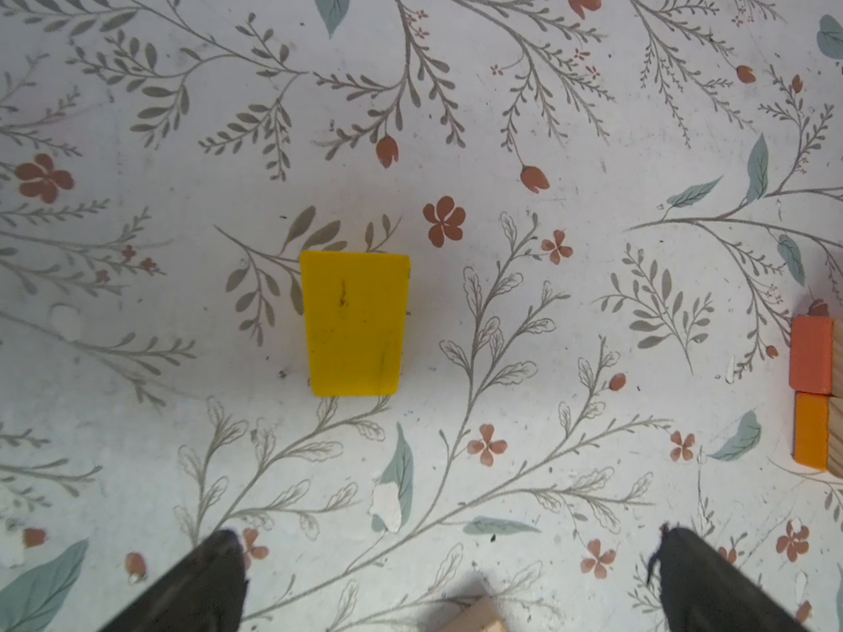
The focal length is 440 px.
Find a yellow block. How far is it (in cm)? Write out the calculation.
Location: (356, 323)
Edge pixels: (305, 324), (405, 324)
Size in the image = 405 - 305 = 100 px
Real size ≈ 2.9 cm
Depth = focal length * real size / size in the image = 440 * 2.9 / 100 = 12.8 cm
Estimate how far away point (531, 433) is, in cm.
16.9
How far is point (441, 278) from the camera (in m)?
0.16
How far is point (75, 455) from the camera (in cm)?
13.8
